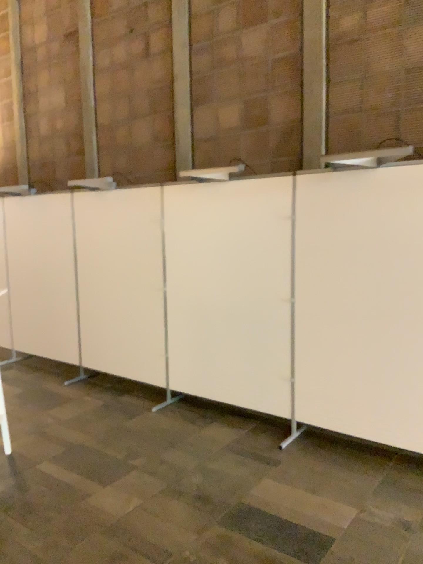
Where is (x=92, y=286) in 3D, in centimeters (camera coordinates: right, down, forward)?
(-118, 11, 475)

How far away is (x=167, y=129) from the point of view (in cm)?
429

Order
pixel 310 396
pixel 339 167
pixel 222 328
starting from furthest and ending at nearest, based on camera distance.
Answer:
1. pixel 222 328
2. pixel 310 396
3. pixel 339 167

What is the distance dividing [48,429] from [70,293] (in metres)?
1.62

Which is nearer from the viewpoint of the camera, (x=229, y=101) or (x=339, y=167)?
(x=339, y=167)

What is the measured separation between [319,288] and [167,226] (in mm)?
1450

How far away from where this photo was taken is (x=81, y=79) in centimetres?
493

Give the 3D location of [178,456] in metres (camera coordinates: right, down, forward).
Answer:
(-0.22, 1.24, 3.27)

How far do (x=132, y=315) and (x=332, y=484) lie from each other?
7.62 ft

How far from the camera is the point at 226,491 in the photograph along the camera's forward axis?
2844 millimetres

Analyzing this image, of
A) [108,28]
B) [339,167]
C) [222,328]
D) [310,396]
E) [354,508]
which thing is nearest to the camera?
[354,508]

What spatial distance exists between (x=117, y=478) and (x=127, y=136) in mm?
3054

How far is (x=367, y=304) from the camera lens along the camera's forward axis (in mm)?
3102

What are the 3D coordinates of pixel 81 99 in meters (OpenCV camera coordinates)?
(-1.35, -1.85, 4.96)

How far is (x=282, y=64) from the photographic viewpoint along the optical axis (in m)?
3.54

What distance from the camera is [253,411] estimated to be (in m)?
3.84

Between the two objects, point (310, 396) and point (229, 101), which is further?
point (229, 101)

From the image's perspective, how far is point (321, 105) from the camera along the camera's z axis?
11.1 feet

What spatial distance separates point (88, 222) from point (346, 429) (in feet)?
9.86

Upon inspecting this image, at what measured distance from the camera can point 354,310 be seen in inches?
124

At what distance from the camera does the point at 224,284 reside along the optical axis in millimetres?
3771

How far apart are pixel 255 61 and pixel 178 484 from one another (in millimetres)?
3087

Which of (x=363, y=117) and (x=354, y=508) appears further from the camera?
(x=363, y=117)
